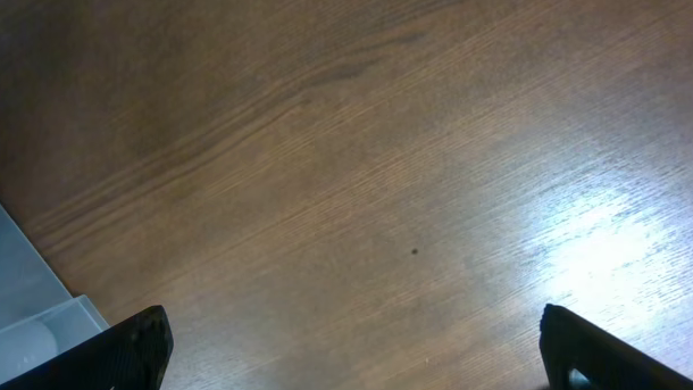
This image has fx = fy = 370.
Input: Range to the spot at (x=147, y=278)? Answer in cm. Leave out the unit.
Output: 32.6
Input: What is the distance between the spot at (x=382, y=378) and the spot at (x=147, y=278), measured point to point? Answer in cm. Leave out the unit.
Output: 22.7
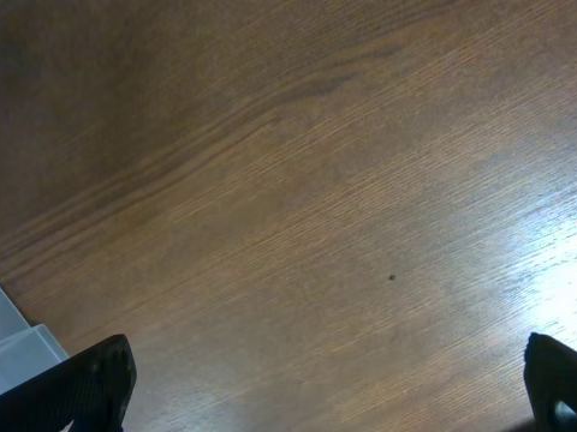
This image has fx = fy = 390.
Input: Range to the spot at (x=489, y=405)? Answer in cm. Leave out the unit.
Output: 30.6
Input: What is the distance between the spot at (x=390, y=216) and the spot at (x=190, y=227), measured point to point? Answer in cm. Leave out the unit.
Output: 15.7
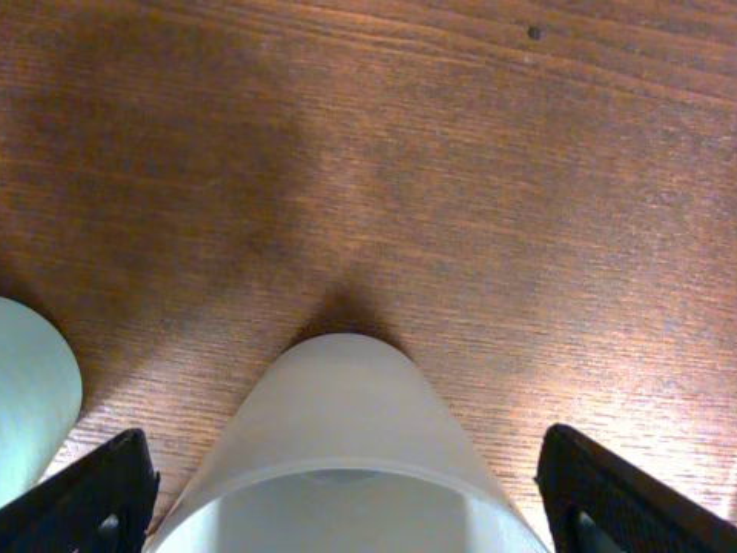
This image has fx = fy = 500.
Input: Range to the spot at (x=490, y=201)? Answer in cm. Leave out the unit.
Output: 15.1
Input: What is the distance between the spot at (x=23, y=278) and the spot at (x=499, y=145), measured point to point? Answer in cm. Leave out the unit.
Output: 15.0
